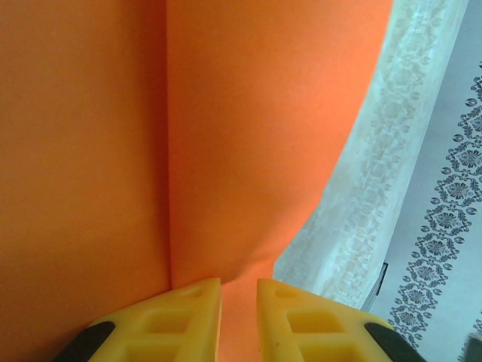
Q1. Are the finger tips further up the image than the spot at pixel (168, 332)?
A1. yes

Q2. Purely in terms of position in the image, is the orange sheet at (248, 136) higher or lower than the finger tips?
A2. higher

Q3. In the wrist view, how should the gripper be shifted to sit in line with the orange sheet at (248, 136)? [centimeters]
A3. right 0.3cm, then up 4.7cm

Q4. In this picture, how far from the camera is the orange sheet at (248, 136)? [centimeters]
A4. 8.3cm

